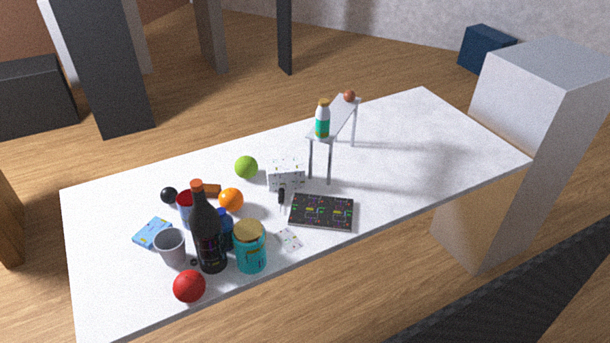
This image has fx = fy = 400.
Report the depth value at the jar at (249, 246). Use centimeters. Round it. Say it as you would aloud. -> one hundred centimetres
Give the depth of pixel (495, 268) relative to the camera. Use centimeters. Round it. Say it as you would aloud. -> two hundred eight centimetres
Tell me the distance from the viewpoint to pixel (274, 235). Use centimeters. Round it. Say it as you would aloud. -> one hundred nineteen centimetres
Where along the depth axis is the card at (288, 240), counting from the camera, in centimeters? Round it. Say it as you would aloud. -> one hundred seventeen centimetres
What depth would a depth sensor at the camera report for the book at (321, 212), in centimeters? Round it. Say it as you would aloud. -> one hundred twenty-four centimetres
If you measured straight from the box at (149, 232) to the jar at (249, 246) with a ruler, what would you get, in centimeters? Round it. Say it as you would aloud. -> thirty-five centimetres
